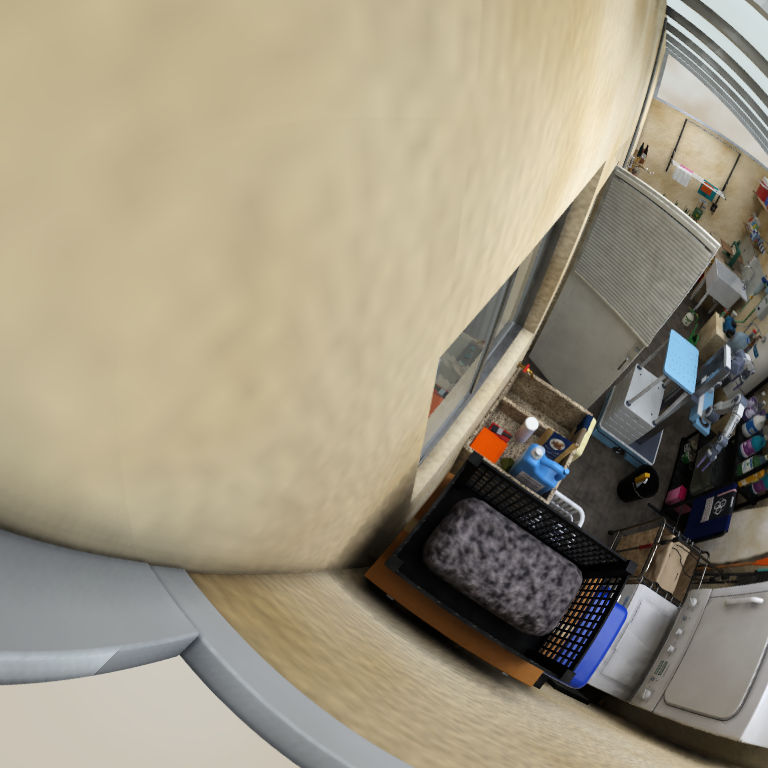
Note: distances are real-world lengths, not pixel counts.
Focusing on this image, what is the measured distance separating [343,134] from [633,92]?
5.272 feet

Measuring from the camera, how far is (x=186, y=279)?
10.6cm

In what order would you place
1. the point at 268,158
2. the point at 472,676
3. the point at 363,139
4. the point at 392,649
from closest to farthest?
the point at 268,158
the point at 363,139
the point at 392,649
the point at 472,676

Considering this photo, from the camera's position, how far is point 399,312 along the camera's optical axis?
26.6 cm

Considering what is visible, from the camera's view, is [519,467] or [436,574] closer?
[436,574]

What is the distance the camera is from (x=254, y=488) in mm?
233

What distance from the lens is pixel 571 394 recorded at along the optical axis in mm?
2801

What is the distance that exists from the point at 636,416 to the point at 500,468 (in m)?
1.448

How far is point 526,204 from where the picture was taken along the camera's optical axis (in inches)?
14.81

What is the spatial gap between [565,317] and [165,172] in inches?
114.68

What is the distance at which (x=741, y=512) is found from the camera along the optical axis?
1.389 metres

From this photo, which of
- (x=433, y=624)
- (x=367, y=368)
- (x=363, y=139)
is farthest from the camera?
(x=433, y=624)

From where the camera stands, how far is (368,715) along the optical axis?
0.182 m

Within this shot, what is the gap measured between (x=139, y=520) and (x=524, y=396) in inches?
94.39

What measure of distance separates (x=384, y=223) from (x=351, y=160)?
0.173 feet

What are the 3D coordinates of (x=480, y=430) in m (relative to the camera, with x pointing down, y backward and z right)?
(0.288, -2.038, 0.598)

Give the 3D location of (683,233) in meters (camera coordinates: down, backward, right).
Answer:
(-0.820, -1.213, 1.633)

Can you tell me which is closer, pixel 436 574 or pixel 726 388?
pixel 436 574

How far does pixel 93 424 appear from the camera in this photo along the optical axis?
9.8cm

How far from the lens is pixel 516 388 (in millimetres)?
2263

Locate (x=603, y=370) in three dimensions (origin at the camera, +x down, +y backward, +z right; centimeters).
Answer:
(-10.7, -231.1, 174.0)

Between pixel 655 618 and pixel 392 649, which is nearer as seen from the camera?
pixel 392 649

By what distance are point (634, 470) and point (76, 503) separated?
3.258 meters
